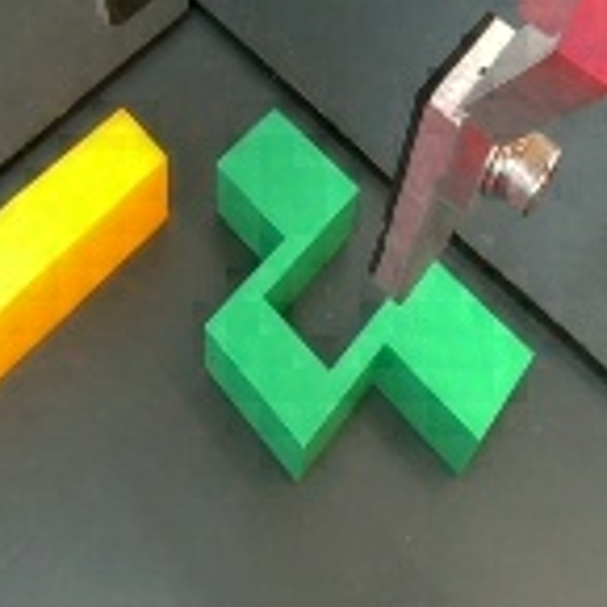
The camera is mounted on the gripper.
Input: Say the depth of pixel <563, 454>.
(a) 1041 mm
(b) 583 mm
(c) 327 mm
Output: (c) 327 mm
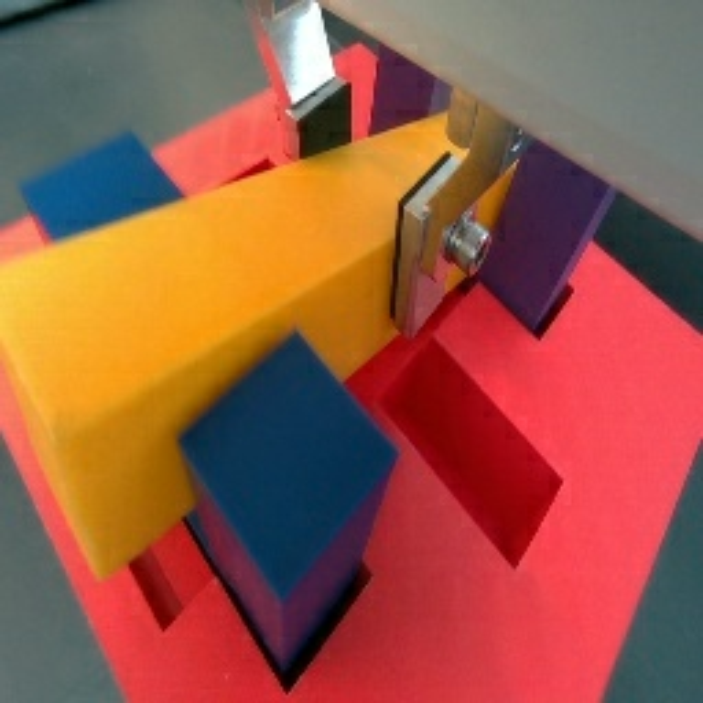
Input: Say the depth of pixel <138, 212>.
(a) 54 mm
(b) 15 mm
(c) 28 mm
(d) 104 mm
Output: (d) 104 mm
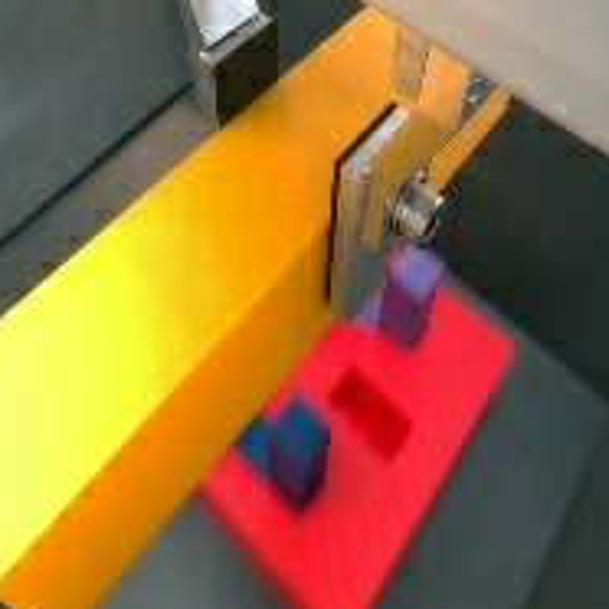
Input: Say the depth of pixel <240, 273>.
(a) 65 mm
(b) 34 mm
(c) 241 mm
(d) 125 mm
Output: (d) 125 mm
